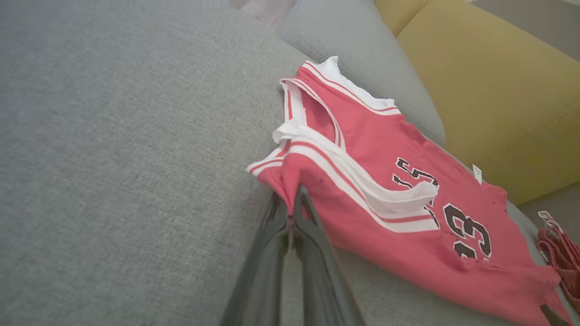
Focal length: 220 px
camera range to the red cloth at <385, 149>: 262 millimeters.
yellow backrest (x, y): <498, 91>
